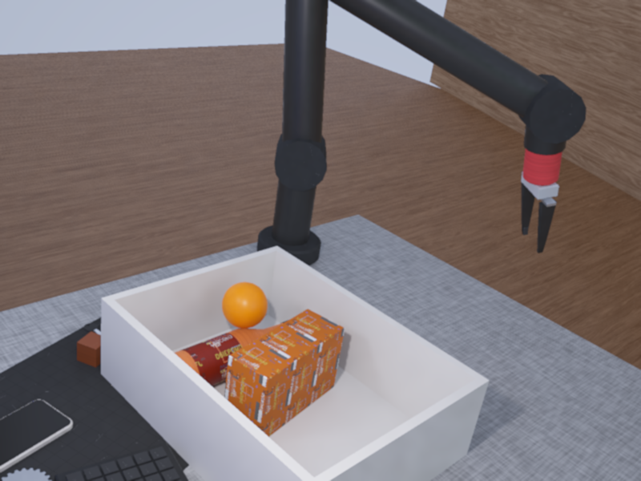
1. Which of the two, pixel (419,458) or the cube at (90,349), is further from the camera?
[A] pixel (419,458) [B] the cube at (90,349)
[B] the cube at (90,349)
2. Which of the two, pixel (158,259) or the box at (284,370), is further from the camera?
[A] pixel (158,259) [B] the box at (284,370)
[A] pixel (158,259)
3. Which of the two, pixel (417,329) or pixel (458,425), is further from the camera?
[A] pixel (458,425) [B] pixel (417,329)
[B] pixel (417,329)
4. Which of the two, pixel (92,345) or pixel (321,62), is further from the camera?
[A] pixel (321,62) [B] pixel (92,345)
[A] pixel (321,62)
5. What is the distance between the camera and pixel (249,334)?
[A] 99.7 centimeters [B] 49.0 centimeters [C] 203.1 centimeters
[A] 99.7 centimeters
